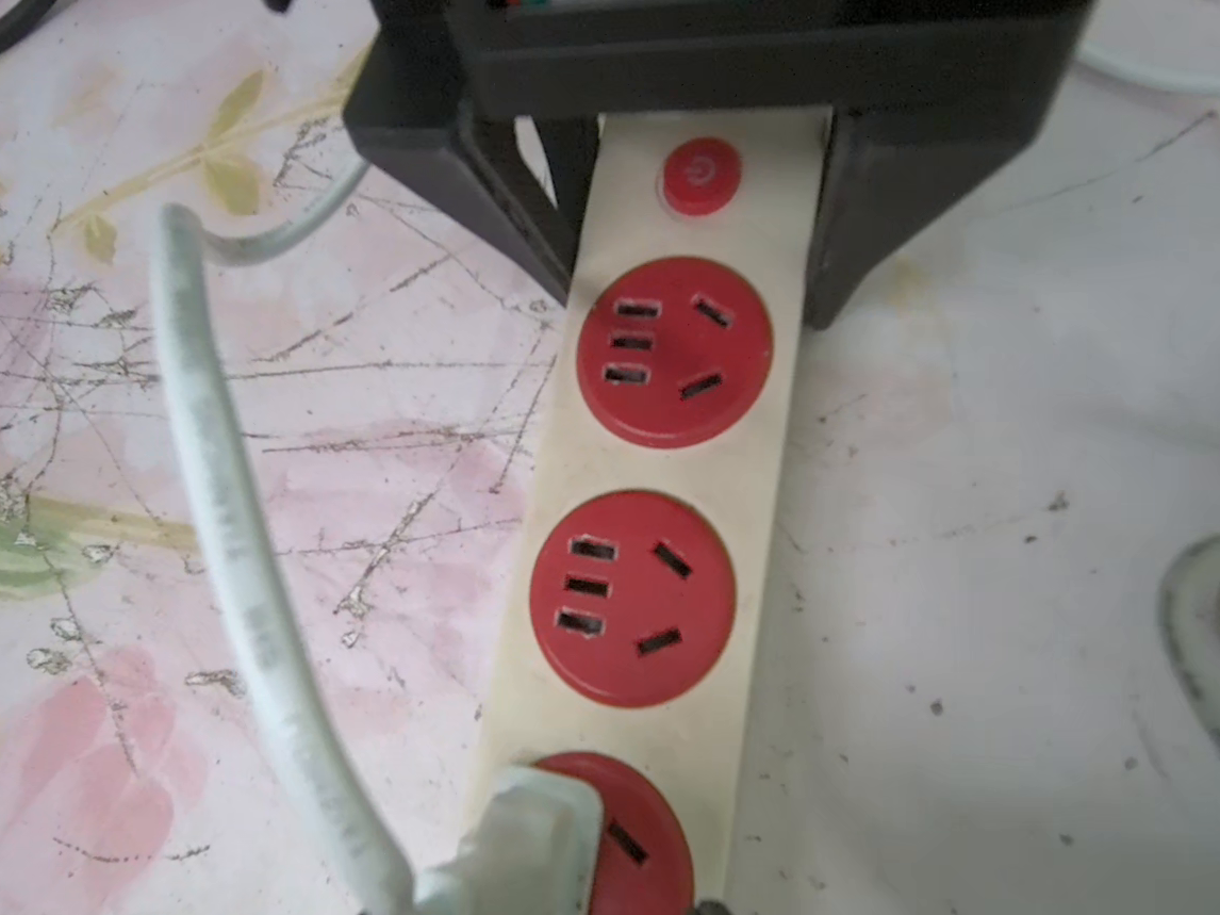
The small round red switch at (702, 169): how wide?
1.5 cm
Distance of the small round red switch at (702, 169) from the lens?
14.5 cm
